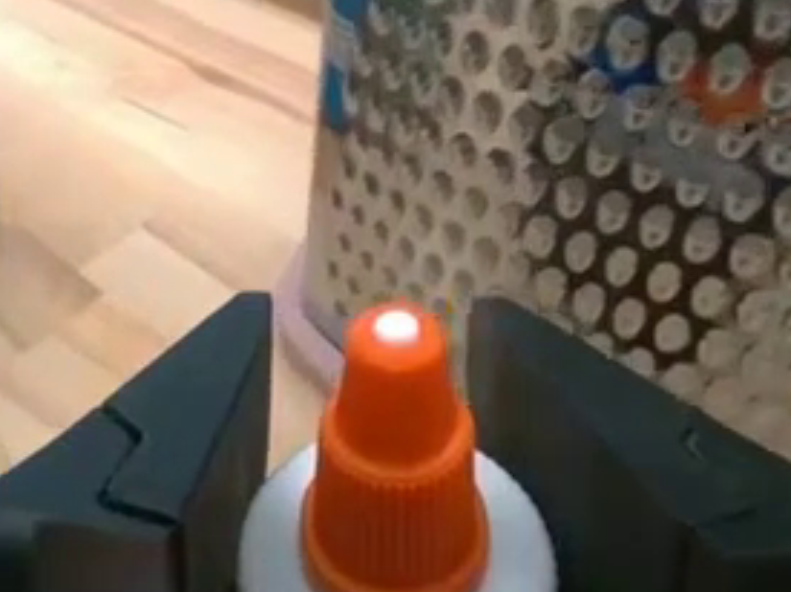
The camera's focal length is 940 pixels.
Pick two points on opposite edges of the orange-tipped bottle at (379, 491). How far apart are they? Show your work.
Actual span ≈ 2.3 cm
Opposite edges: (260, 491), (522, 491)
Span in the image = 522 − 260 = 262 px
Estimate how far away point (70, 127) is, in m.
0.308
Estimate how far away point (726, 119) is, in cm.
13.0
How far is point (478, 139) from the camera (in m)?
0.158
